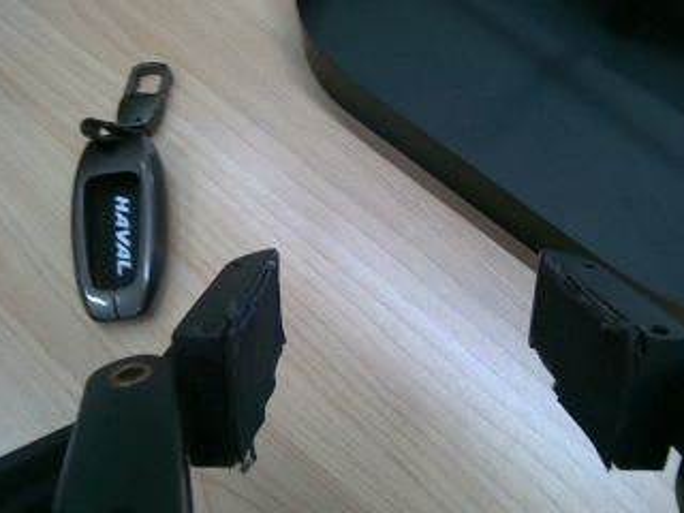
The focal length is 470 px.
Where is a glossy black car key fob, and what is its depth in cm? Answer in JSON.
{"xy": [116, 197], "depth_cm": 20.4}
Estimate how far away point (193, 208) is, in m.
0.221
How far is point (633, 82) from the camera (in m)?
0.245
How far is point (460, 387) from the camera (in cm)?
19.5
